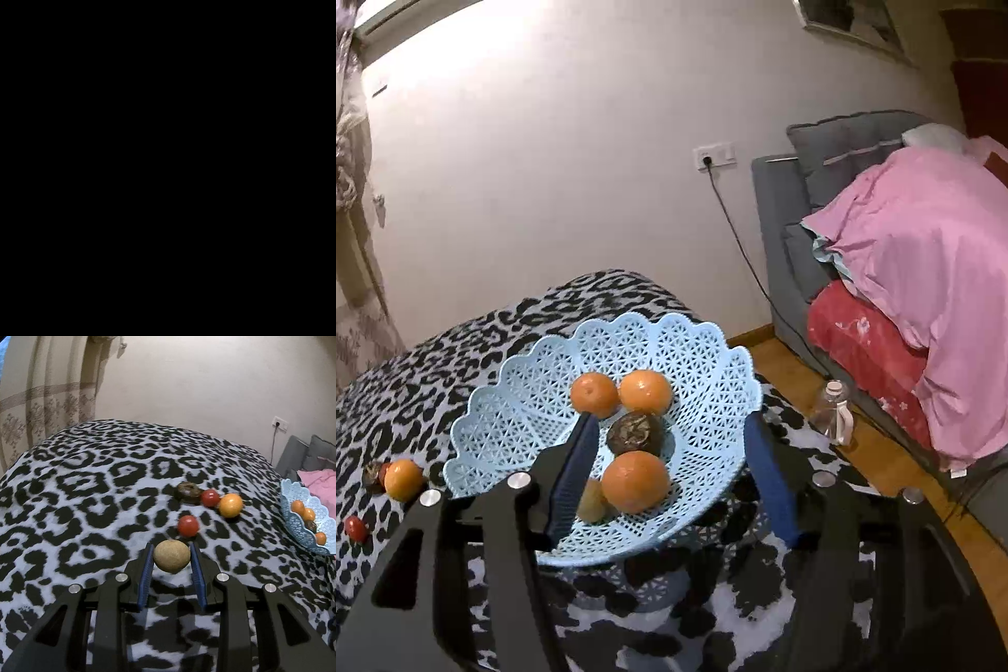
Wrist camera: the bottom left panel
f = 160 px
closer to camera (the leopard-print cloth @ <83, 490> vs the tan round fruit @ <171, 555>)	the tan round fruit
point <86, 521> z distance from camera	184 millimetres
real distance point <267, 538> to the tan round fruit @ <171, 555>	201 millimetres
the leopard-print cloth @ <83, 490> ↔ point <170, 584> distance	183 millimetres
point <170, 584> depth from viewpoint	150 millimetres
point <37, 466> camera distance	228 millimetres
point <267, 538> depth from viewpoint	222 millimetres
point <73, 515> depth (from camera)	186 millimetres
